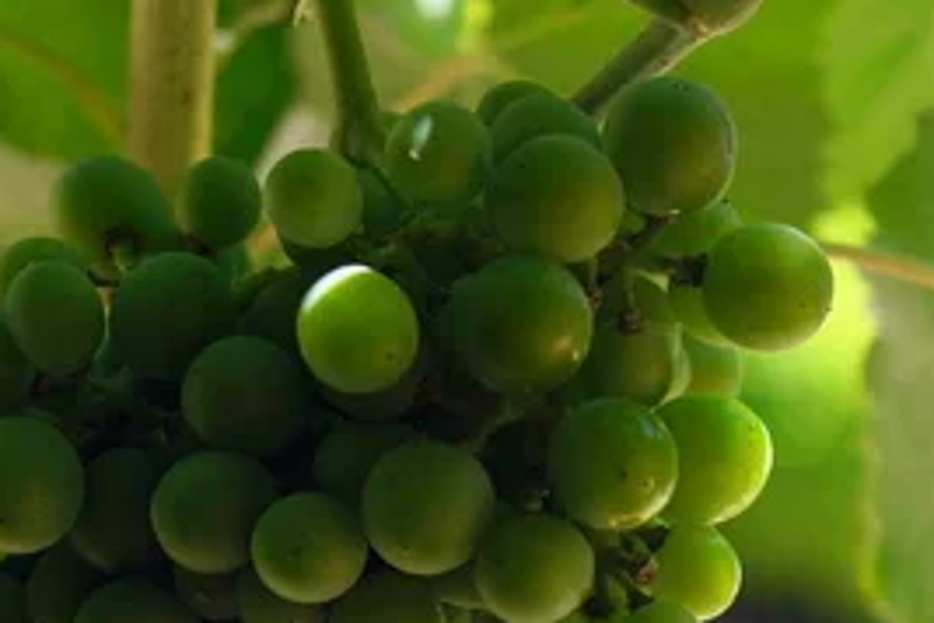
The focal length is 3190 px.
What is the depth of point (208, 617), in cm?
36.5
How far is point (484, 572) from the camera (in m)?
0.35
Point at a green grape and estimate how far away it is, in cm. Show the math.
Position in the image: (522, 323)
Opposite edges: (453, 292), (582, 355)
Size in pixels = sqrt((582 - 453)^2 + (355 - 292)^2) = 144 px
Actual size: about 1.6 cm
Depth = focal length * actual size / size in pixels = 3190 * 1.6 / 144 = 35.4 cm
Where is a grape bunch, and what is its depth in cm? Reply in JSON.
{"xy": [341, 575], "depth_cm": 34.7}
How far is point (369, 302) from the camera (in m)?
0.34
